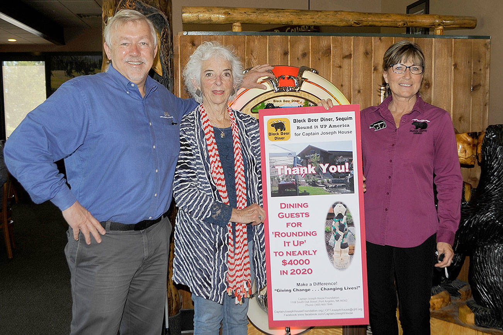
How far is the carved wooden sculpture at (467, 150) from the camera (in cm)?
236.5
